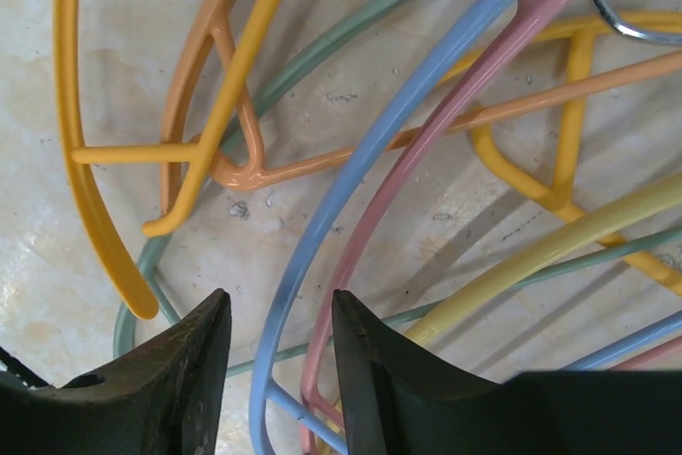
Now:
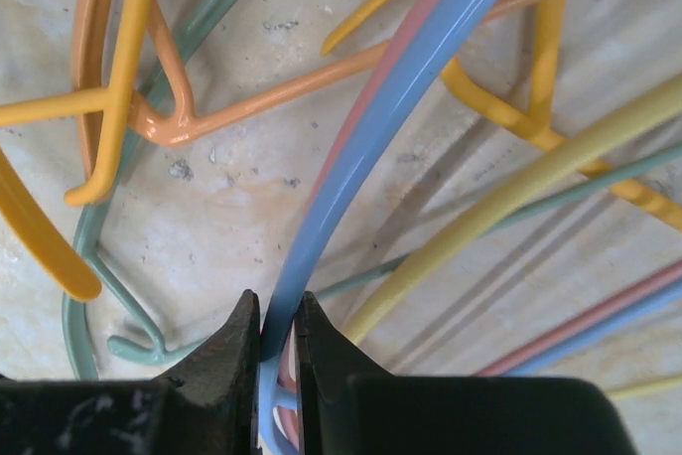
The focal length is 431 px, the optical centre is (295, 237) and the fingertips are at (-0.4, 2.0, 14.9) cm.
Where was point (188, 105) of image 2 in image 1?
[259, 159]
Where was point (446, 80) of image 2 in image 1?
[480, 154]
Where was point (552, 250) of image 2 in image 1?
[568, 309]
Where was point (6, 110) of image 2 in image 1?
[106, 151]
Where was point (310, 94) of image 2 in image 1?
[363, 158]
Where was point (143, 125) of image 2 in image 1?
[220, 173]
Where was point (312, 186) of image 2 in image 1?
[354, 234]
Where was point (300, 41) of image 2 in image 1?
[356, 111]
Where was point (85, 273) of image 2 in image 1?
[146, 294]
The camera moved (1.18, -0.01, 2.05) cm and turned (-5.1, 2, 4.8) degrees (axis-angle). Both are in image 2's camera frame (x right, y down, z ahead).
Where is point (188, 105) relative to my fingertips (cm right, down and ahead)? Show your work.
In image 1: (259, 159)
Lens distortion: small
Corrected for the turn = (259, 159) rotated by (5.1, -2, -4.8) degrees = (235, 122)
Parallax in x = 235 − 188 = 47 px
Pixels from centre = 235 − 295 = -60 px
Depth = (focal length × move right − pixels from centre × move ahead) / parallax = (431 × 1.18 − (-60) × 2.05) / 47 = (508.58 − (-123)) / 47 = 631.58 / 47 = 13.4 cm
Right of the camera = (x − centre x) × depth / focal length = (188 − 295) × 13.4 / 431 = -3.3 cm
Down from the camera = (y − centre y) × depth / focal length = (105 − 237) × 13.4 / 431 = -4.1 cm
From the fingertips = (right, down, depth) − fingertips = (-3.3, -4.1, 13.4) − (-0.4, 2.0, 14.9) = (-2.9, -6.1, -1.5) cm
Between the fingers? no
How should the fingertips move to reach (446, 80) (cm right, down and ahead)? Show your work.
In image 1: (480, 154)
Lens distortion: small
Corrected for the turn = (480, 154) rotated by (5.1, -2, -4.8) degrees = (457, 100)
Parallax in y = 100 − 80 = 20 px
Pixels from centre = 100 − 237 = -137 px
Depth = (focal length × move down − pixels from centre × move ahead) / parallax = (431 × (-0.01) − (-137) × 2.05) / 20 = (-4.31 − (-280.85)) / 20 = 276.54 / 20 = 13.8 cm
Right of the camera = (x − centre x) × depth / focal length = (446 − 295) × 13.8 / 431 = 4.8 cm
Down from the camera = (y − centre y) × depth / focal length = (80 − 237) × 13.8 / 431 = -5.0 cm
From the fingertips = (right, down, depth) − fingertips = (4.8, -5.0, 13.8) − (-0.4, 2.0, 14.9) = (5.2, -7.0, -1.1) cm
Between the fingers? no
